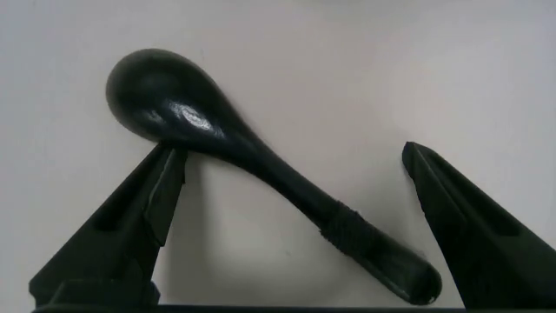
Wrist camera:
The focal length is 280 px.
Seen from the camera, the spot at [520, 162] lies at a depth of 12 cm.
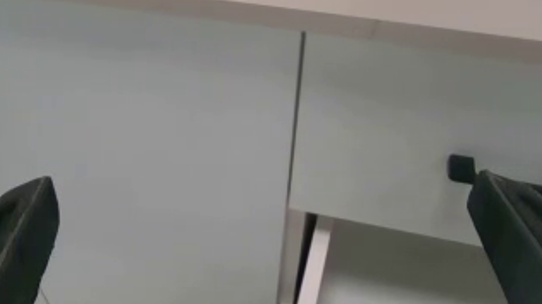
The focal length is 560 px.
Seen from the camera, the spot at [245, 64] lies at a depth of 42 cm.
